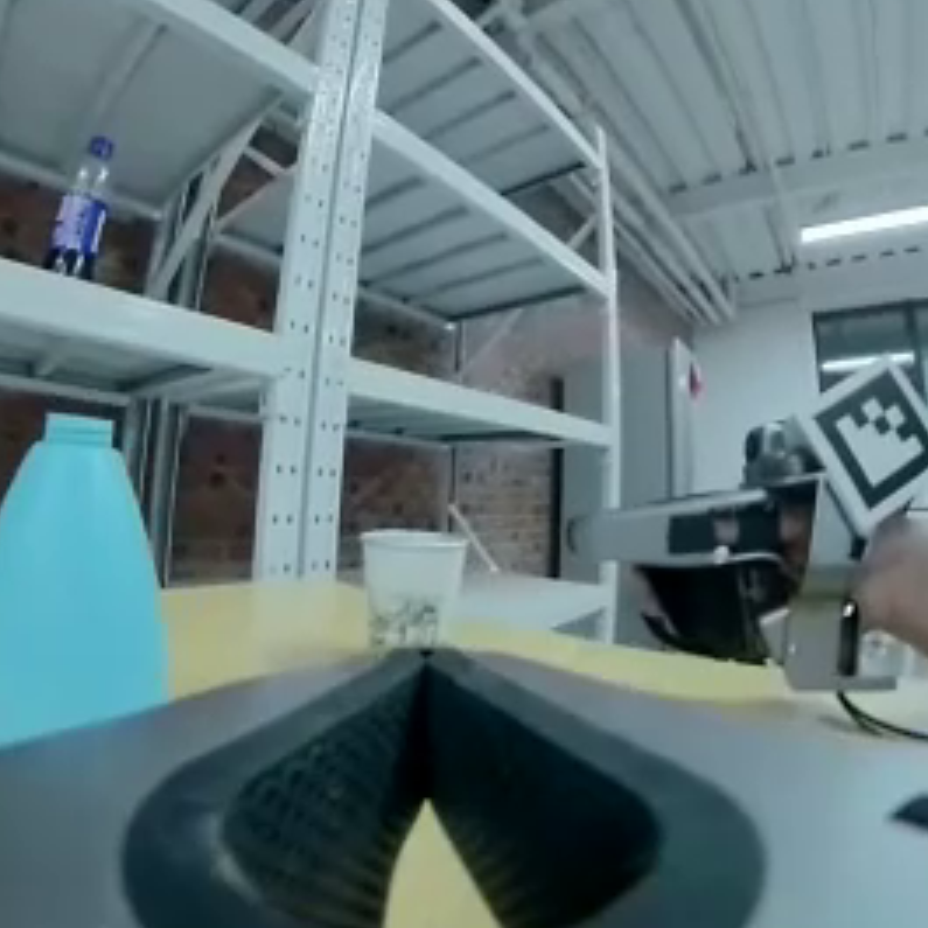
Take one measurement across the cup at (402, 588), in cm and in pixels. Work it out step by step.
Actual size ≈ 6.1 cm
Opposite edges: (365, 588), (460, 588)
Apparent size = 460 - 365 = 95 px
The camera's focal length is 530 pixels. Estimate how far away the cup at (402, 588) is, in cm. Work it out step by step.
Distance from the camera = focal length × actual size / apparent size = 530 × 6.1 / 95 = 34.0 cm
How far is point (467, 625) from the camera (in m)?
0.46
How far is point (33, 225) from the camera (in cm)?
92.2
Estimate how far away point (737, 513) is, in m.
0.22
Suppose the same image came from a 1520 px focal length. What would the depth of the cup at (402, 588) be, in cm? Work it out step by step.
Distance from the camera = focal length × actual size / apparent size = 1520 × 6.1 / 95 = 97.6 cm
